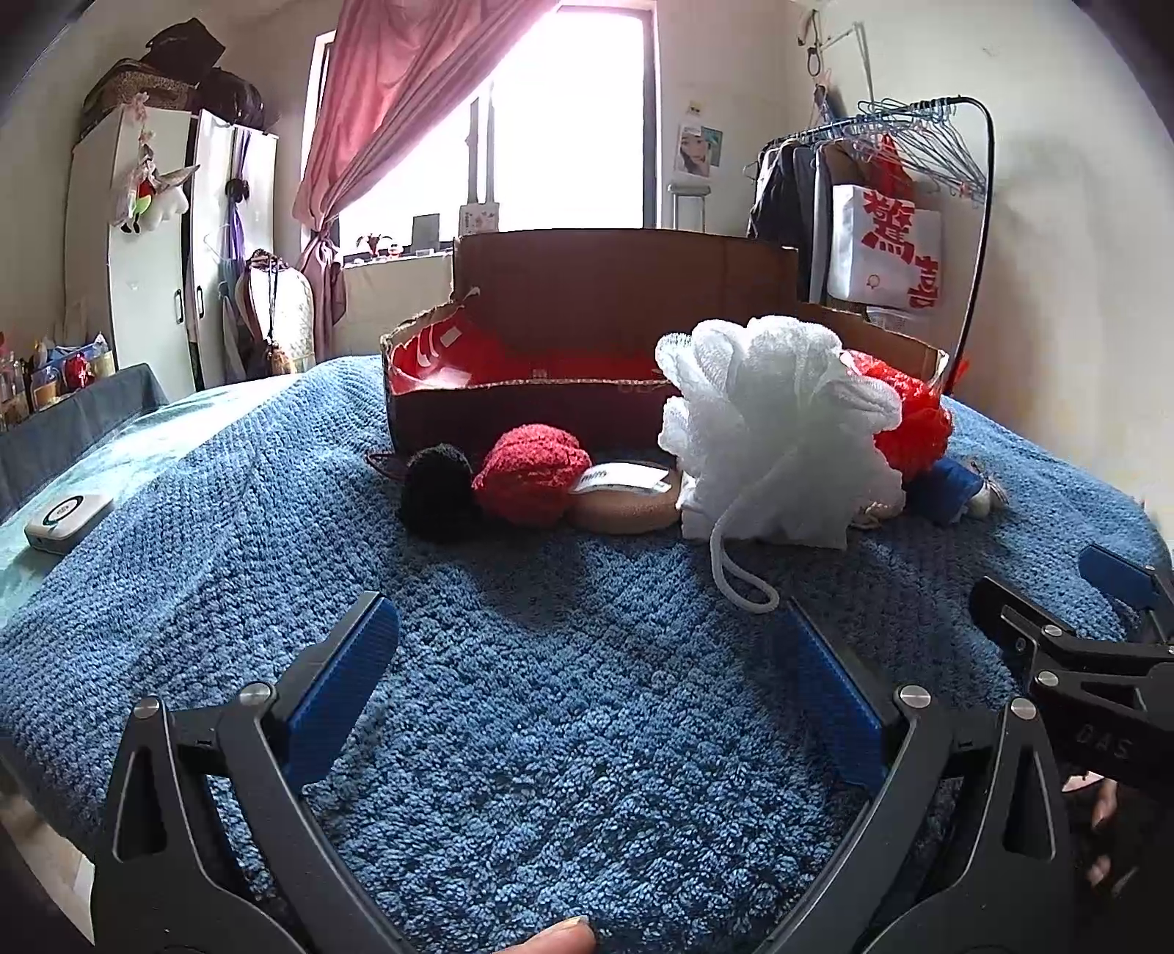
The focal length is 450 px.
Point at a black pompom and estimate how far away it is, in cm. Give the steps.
Position in the image: (438, 505)
Opposite edges: (425, 449), (445, 542)
Apparent span = √((445 - 425)² + (542 - 449)²) = 95 px
Actual span ≈ 3.7 cm
Distance from the camera = focal length · actual span / apparent span = 450 · 3.7 / 95 = 17.5 cm
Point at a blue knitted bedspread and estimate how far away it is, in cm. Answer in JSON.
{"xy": [580, 733], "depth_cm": 9.1}
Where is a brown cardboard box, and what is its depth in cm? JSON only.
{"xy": [585, 289], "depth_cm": 43.9}
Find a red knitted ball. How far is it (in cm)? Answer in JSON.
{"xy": [532, 468], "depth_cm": 15.9}
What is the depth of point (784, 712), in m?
0.09
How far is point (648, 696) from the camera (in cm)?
10.2
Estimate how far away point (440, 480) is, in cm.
16.5
